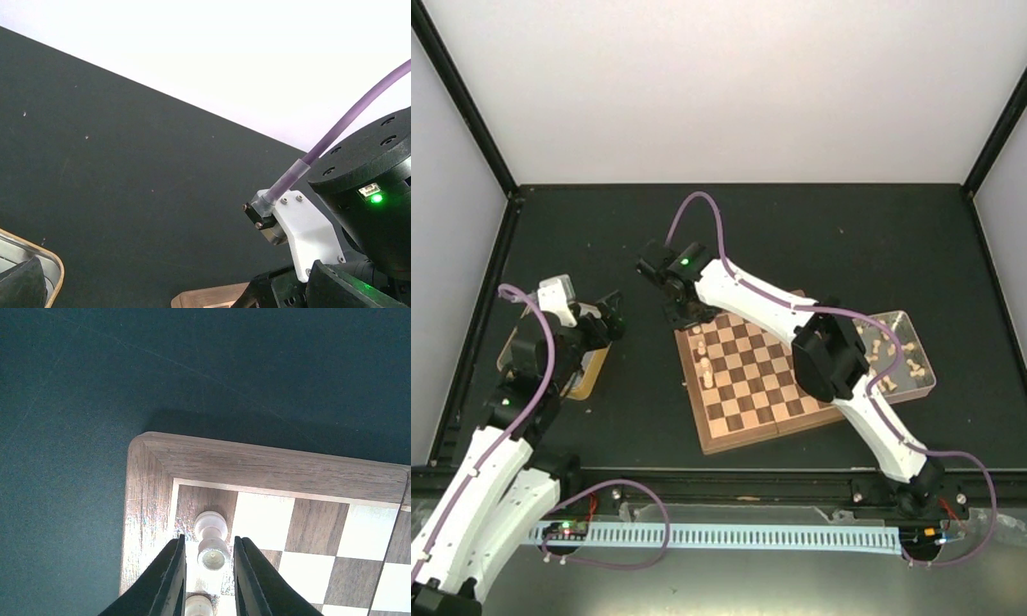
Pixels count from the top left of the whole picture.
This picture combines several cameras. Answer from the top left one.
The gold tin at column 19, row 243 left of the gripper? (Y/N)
Y
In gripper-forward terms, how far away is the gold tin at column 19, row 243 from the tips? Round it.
0.12 meters
